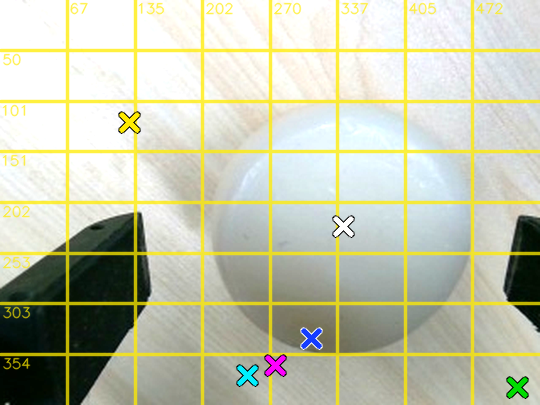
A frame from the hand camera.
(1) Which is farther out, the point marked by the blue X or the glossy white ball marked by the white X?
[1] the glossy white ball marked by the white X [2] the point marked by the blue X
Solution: [2]
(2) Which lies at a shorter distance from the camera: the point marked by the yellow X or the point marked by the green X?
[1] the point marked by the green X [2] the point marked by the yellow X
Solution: [2]
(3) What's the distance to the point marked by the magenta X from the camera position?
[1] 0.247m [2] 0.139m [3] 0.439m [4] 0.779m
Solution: [2]
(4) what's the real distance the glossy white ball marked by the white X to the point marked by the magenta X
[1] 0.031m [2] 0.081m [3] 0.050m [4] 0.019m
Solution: [2]
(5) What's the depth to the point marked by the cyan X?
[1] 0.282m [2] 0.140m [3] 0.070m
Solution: [2]
